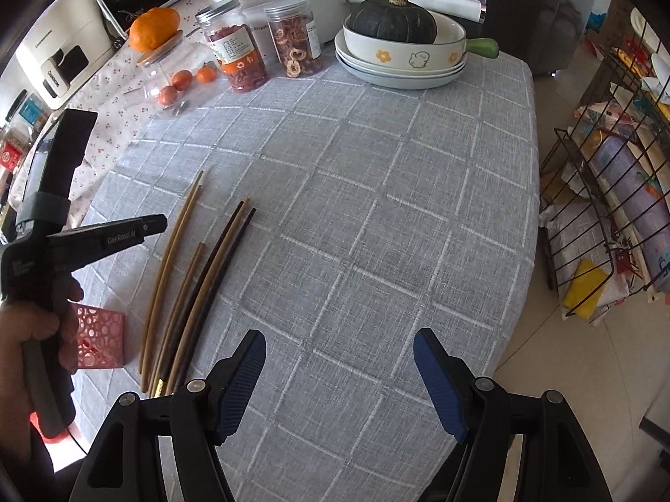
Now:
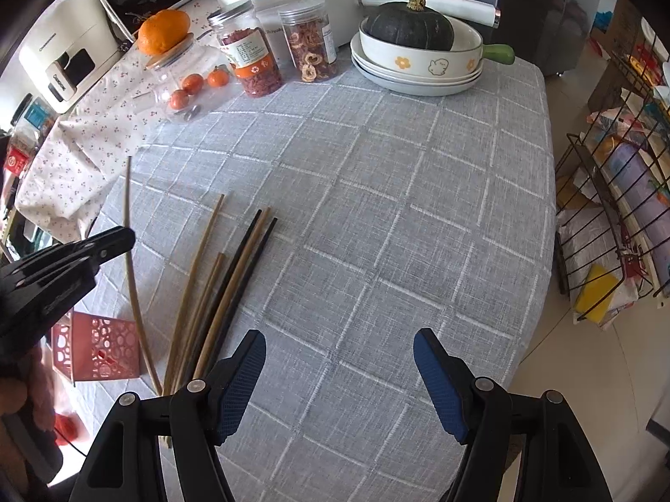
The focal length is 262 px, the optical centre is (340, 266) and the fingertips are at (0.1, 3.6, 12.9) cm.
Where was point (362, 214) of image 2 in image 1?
[339, 203]
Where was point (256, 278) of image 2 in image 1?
[234, 267]
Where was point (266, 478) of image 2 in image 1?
[243, 468]
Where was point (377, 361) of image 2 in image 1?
[351, 350]
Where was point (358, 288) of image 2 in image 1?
[332, 276]
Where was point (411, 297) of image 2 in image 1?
[386, 286]
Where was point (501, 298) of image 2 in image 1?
[480, 287]
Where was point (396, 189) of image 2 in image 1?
[373, 179]
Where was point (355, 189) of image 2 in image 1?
[333, 180]
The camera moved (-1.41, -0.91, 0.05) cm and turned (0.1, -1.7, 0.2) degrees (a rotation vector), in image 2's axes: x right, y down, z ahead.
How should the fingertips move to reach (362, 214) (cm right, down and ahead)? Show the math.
In image 1: (339, 203)
Lens distortion: too large to triangulate
Depth ≈ 22.6 cm
Right of the camera = (x - centre x) · depth / focal length = (362 - 340) · 22.6 / 262 = 1.9 cm
Down from the camera = (y - centre y) · depth / focal length = (214 - 266) · 22.6 / 262 = -4.5 cm
From the fingertips = (right, down, depth) - fingertips = (1.9, -4.5, 22.6) - (0.1, 3.6, 12.9) = (1.8, -8.1, 9.7) cm
Is that point where the fingertips would close? no
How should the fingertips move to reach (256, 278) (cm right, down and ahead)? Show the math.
In image 1: (234, 267)
Lens distortion: too large to triangulate
Depth ≈ 22.4 cm
Right of the camera ≈ -7.5 cm
Down from the camera ≈ 1.1 cm
From the fingertips = (right, down, depth) - fingertips = (-7.5, 1.1, 22.4) - (0.1, 3.6, 12.9) = (-7.6, -2.5, 9.5) cm
Is that point where the fingertips would close? no
